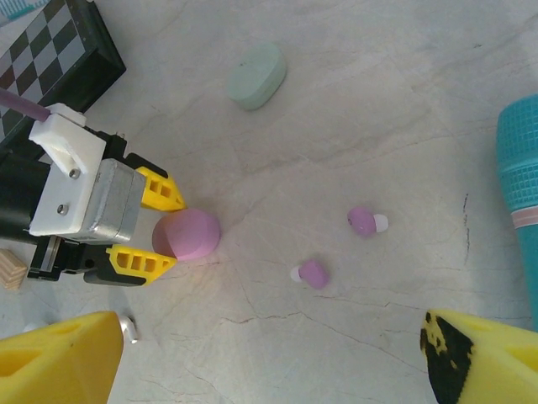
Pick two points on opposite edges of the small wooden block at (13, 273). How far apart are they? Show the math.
Actual span ≈ 4.4 cm
Edges: (13, 254), (13, 289)
Apparent span = 289 - 254 = 35 px
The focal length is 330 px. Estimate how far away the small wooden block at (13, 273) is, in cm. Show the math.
Distance = focal length * actual span / apparent span = 330 * 4.4 / 35 = 41.5 cm
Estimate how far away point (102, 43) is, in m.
0.401
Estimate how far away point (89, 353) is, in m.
0.078
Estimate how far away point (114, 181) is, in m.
0.171
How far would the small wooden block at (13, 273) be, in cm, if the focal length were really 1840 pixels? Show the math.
Distance = focal length * actual span / apparent span = 1840 * 4.4 / 35 = 231.3 cm
